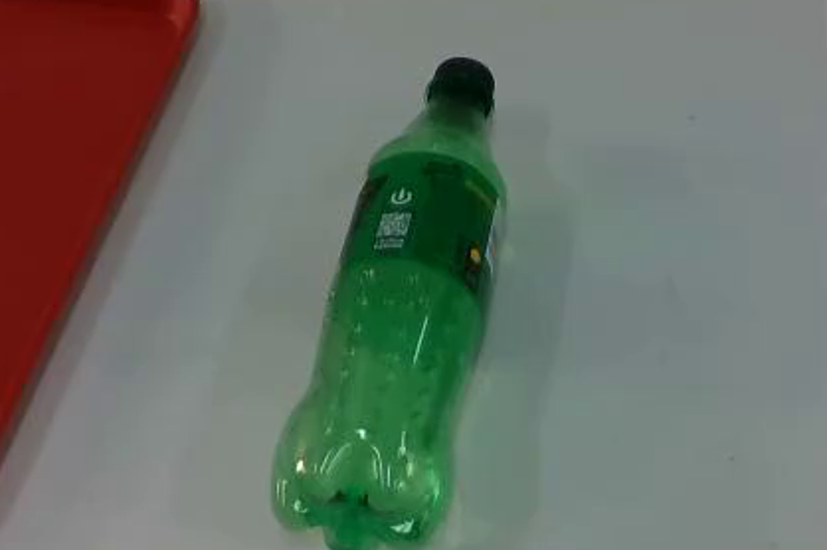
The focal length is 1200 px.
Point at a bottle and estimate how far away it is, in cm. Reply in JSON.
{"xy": [361, 471], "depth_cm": 40.9}
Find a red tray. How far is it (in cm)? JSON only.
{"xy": [10, 52], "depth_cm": 63.0}
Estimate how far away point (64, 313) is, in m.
0.512
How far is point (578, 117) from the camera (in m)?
0.592
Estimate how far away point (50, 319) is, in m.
0.500
